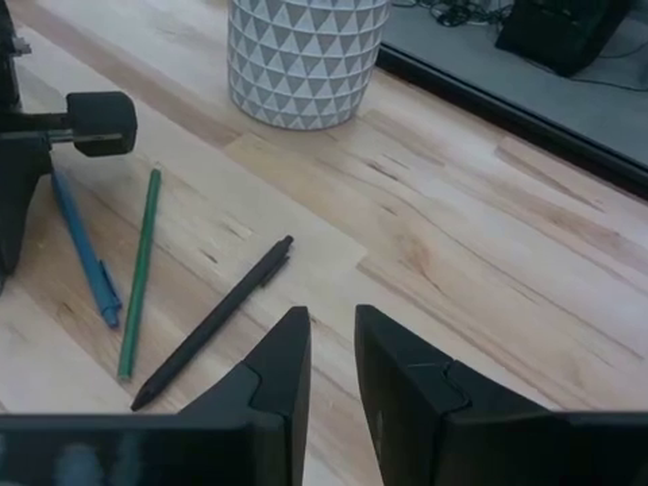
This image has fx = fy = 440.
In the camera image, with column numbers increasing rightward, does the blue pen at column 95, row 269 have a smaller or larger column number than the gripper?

Smaller

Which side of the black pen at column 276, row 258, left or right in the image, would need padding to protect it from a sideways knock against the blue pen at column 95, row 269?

Left

